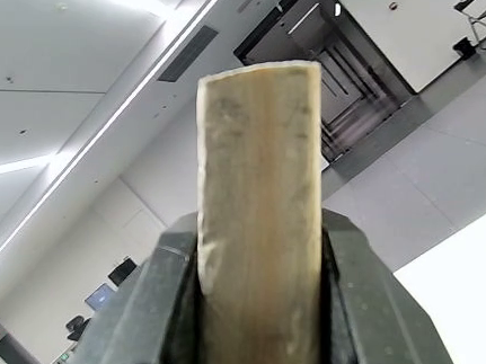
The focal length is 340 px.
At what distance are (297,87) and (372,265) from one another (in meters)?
0.04

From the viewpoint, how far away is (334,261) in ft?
0.20

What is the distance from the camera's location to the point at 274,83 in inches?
2.56

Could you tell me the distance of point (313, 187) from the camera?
65 mm

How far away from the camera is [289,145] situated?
64 millimetres

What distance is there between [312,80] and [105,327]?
0.183 ft

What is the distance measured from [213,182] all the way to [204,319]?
25 mm

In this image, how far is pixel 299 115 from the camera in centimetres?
6.5

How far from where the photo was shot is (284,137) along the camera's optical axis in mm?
64

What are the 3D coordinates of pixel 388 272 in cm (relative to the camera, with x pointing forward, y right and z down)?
(5.8, 2.6, 1.6)

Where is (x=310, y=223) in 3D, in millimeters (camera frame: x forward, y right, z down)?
(63, 13, 8)

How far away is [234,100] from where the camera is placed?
2.57 inches

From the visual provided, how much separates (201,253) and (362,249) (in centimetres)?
3.0

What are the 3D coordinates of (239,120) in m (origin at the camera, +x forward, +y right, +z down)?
(0.065, -0.001, -0.012)

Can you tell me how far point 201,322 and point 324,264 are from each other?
2.5 centimetres

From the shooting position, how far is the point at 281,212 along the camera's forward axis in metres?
0.06

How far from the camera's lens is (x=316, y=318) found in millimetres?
60
